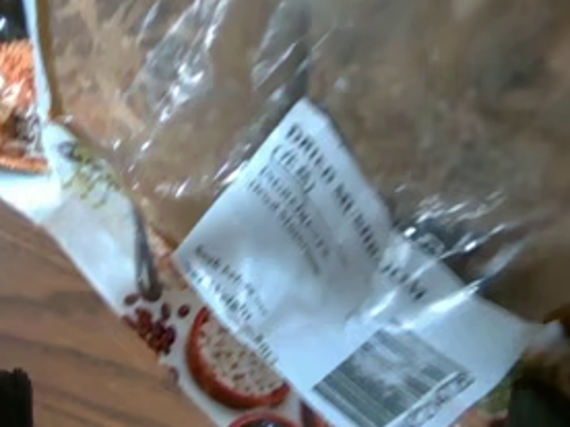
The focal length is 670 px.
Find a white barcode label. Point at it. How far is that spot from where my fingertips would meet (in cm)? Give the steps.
Where the fingertips would meet: at (271, 409), depth: about 9.5 cm
White barcode label: at (304, 269), depth: about 9.9 cm
Ahead = object depth - fingertip depth = 9.9 - 9.5 = 0.4 cm
Right of the fingertips: about 0.5 cm
Down from the fingertips: about -1.9 cm
Straight-line distance = sqrt(ahead^2 + right^2 + down^2) = sqrt(0.4^2 + 0.5^2 + (-1.9)^2) = 2.0 cm
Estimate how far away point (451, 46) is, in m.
0.086
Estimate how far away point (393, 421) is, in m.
0.098
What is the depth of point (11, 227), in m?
0.187
